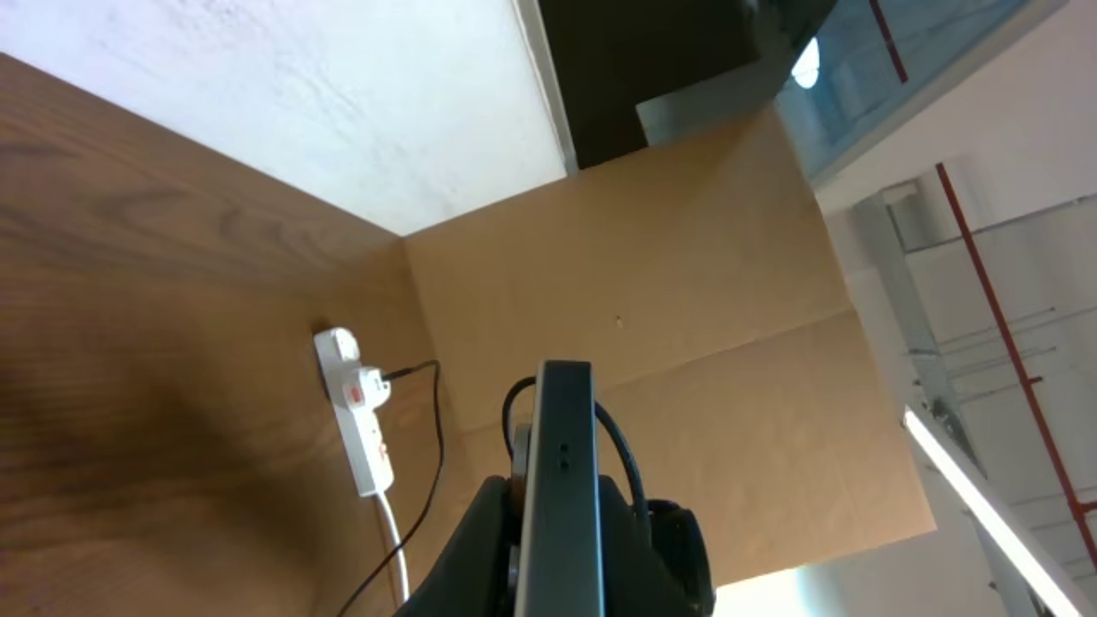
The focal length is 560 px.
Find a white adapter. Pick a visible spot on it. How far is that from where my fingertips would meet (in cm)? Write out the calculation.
Where the fingertips would meet: pixel (547, 506), depth ≈ 9.5 cm
White adapter: pixel (360, 388), depth ≈ 65.6 cm
Ahead = object depth - fingertip depth = 65.6 - 9.5 = 56.1 cm
Right of the fingertips ≈ -22.6 cm
Down from the fingertips ≈ 5.9 cm
Total distance = √(ahead² + right² + down²) = √(56.1² + (-22.6)² + 5.9²) = 60.8 cm
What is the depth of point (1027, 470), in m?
2.634
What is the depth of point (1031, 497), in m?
2.627
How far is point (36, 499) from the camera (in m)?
0.323
